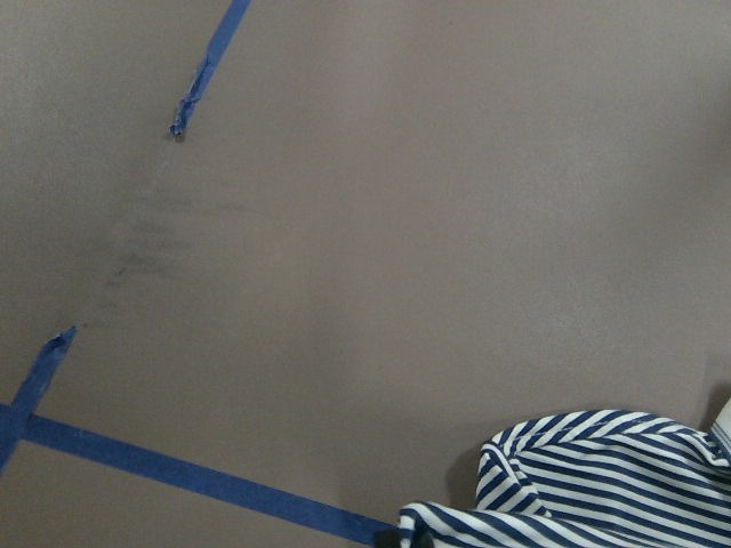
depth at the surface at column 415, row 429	0.234 m
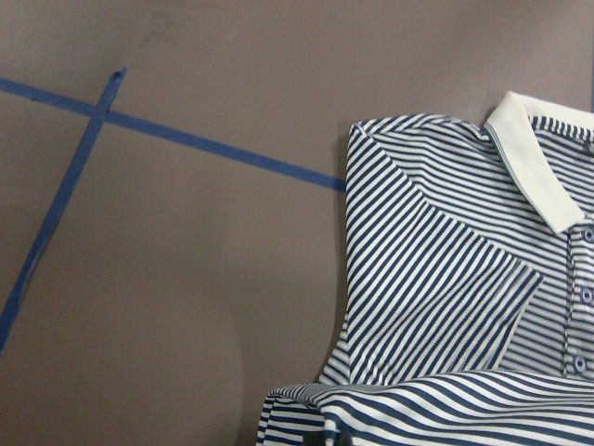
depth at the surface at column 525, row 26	0.400 m
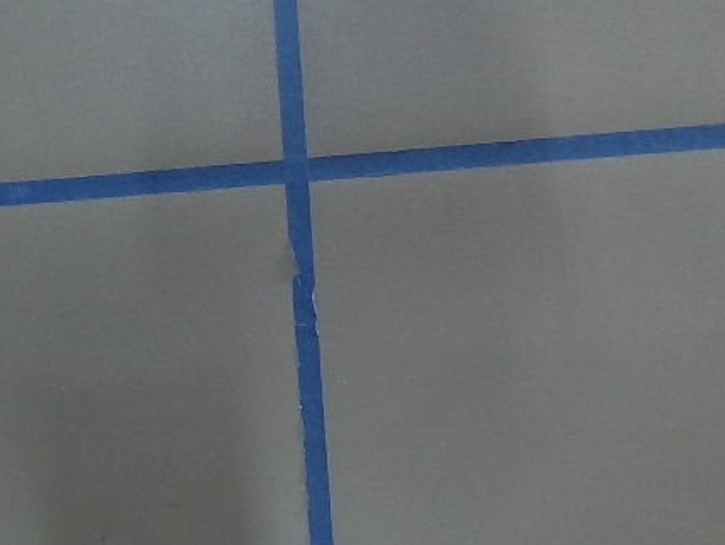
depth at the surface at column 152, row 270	0.330 m
